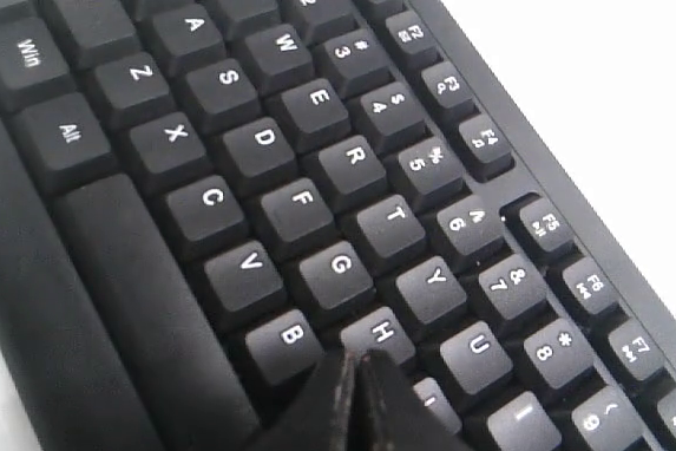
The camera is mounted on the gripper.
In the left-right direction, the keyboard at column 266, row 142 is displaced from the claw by 2.1 cm to the left.
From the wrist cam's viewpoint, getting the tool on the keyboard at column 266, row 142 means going up.
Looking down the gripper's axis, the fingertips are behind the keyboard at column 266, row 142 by 4.6 cm.
